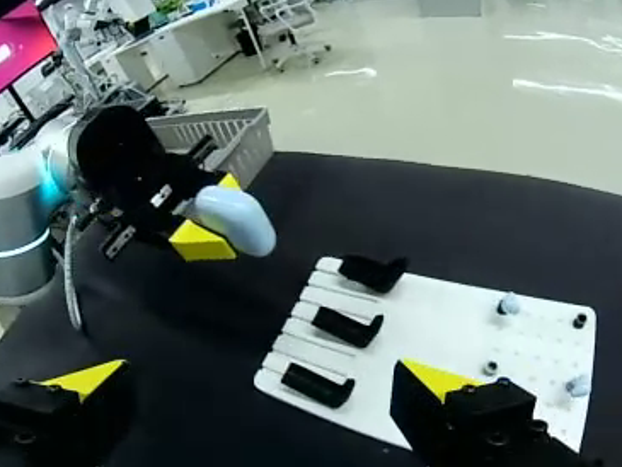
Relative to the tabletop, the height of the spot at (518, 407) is twenty-two centimetres.
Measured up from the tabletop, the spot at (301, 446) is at zero centimetres.
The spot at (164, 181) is seventeen centimetres above the tabletop.
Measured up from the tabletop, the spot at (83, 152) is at twenty-three centimetres.
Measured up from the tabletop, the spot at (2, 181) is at twenty-three centimetres.
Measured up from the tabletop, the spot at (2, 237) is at nineteen centimetres.
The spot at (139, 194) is seventeen centimetres above the tabletop.
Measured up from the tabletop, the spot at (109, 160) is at twenty-one centimetres.
